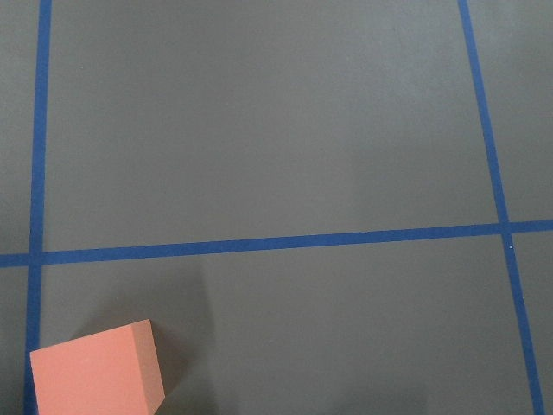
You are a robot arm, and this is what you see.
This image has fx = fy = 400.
Operator: Estimate the true distance between the surface at 245,303 and the orange cube at pixel 95,367.
Robot: 120 millimetres
Operator: Compared to the orange cube at pixel 95,367, how much farther from the lens is the surface at 335,238?
Robot: 97 millimetres
Operator: please estimate depth for the surface at 455,316
Robot: 348 millimetres
Operator: The surface at 245,303 — depth?
Robot: 329 millimetres
Operator: How far do you reckon the surface at 205,26 is from the surface at 269,150?
Robot: 132 millimetres
